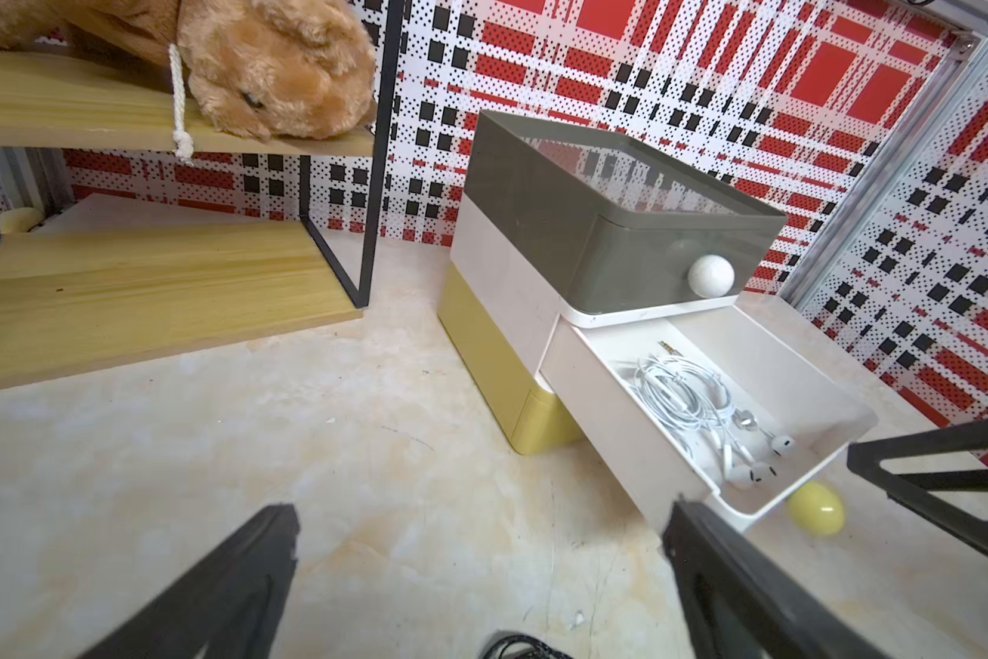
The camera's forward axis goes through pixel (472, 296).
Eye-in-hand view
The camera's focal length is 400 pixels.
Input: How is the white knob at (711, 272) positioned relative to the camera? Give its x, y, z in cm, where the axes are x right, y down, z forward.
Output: (16.0, -1.6, 27.9)
